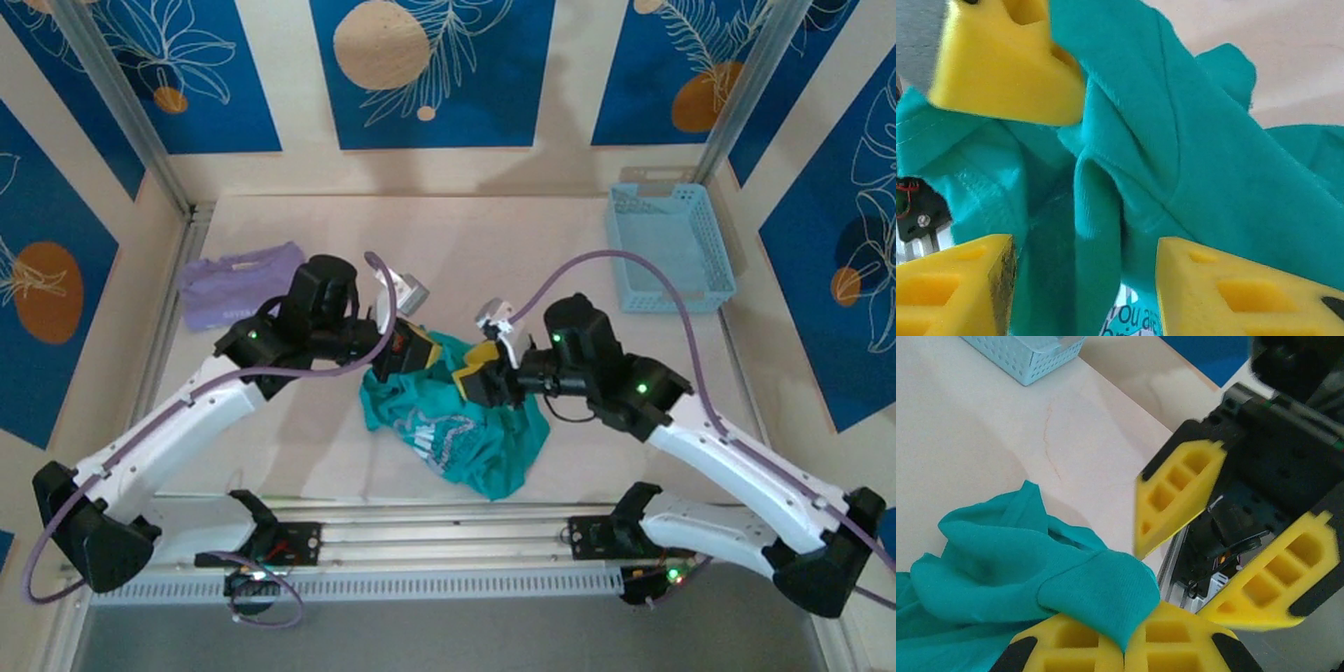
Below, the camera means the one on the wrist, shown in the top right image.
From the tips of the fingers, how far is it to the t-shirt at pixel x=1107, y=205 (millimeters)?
13mm
